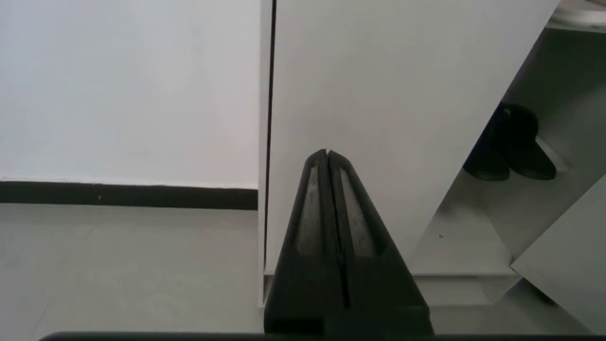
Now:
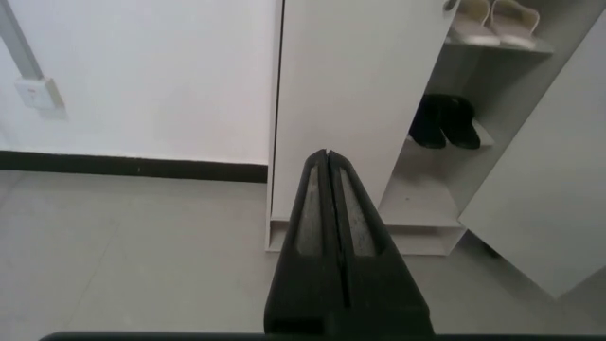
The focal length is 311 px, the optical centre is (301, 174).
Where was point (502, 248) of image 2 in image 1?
[581, 313]
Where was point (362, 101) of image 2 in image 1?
[399, 120]
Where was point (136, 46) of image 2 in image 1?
[75, 40]
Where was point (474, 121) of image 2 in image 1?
[538, 139]
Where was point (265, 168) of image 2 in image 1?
[255, 192]
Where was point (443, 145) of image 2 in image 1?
[506, 176]
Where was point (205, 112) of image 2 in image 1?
[177, 126]
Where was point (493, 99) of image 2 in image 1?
[569, 108]
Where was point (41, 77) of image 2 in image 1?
out of view
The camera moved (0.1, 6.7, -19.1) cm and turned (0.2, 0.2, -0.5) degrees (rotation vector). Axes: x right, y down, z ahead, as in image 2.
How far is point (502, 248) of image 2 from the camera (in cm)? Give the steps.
Match in image 1: (581, 313)
Lens distortion: small
Corrected for the turn = (581, 313) rotated by (-0.2, -0.2, 0.5) degrees = (578, 316)
Disparity in x = 578 − 502 = 76 px
Pixels from centre = 578 − 301 = 277 px
Depth = (focal length × move right − pixels from centre × move ahead) / disparity = (311 × 0.1 − 277 × (-19.1)) / 76 = (31.1 − (-5290.7)) / 76 = 5321.8 / 76 = 70.0 cm
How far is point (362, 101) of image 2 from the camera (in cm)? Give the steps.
Match in image 1: (399, 120)
Lens distortion: small
Corrected for the turn = (399, 120) rotated by (-0.2, -0.2, 0.5) degrees = (398, 122)
Disparity in x = 398 − 362 = 36 px
Pixels from centre = 398 − 301 = 97 px
Depth = (focal length × move right − pixels from centre × move ahead) / disparity = (311 × 0.1 − 97 × (-19.1)) / 36 = (31.1 − (-1852.7)) / 36 = 1883.8 / 36 = 52.3 cm
